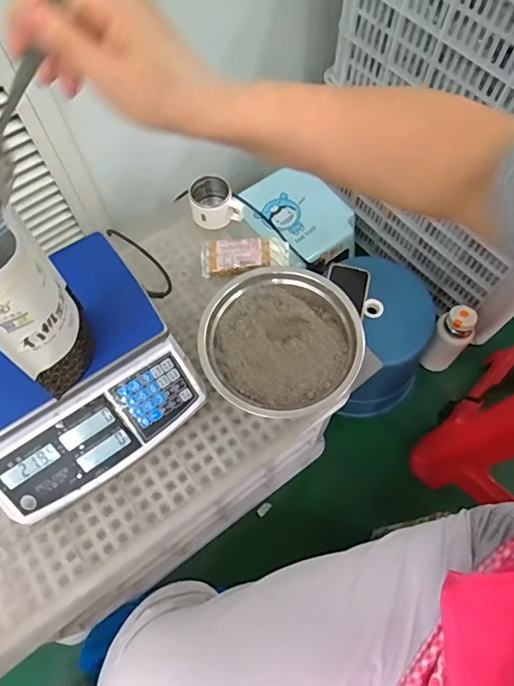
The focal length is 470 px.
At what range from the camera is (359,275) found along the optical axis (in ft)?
2.890

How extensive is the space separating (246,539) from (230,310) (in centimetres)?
51.4

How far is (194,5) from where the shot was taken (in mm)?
1078

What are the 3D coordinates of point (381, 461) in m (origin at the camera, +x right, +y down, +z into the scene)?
(0.272, 0.258, 1.015)

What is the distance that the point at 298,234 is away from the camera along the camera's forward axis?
0.982m

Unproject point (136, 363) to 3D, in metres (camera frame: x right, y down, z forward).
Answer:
(-0.149, 0.025, 0.594)

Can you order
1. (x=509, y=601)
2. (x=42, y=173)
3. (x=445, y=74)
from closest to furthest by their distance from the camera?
(x=509, y=601), (x=445, y=74), (x=42, y=173)

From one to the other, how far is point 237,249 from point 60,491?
41.9cm

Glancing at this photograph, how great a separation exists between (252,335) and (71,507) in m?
0.320

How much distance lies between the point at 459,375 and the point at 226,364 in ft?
2.168

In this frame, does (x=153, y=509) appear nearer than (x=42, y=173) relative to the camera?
Yes

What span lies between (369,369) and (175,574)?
1.748ft

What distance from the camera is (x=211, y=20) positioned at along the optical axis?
3.645 ft

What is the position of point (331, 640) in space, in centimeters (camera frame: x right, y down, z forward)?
(7.0, 27.4, 43.4)

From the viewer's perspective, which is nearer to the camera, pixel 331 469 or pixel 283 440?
pixel 283 440

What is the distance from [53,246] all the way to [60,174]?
16.7 centimetres

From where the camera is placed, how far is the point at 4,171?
1.156 feet

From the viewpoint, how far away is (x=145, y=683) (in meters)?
0.415

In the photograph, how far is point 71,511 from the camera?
615 mm

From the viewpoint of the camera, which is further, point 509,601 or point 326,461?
point 326,461

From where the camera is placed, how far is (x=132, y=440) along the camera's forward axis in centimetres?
60.9

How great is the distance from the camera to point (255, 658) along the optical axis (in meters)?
0.427

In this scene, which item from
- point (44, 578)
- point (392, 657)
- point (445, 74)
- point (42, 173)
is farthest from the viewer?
point (42, 173)
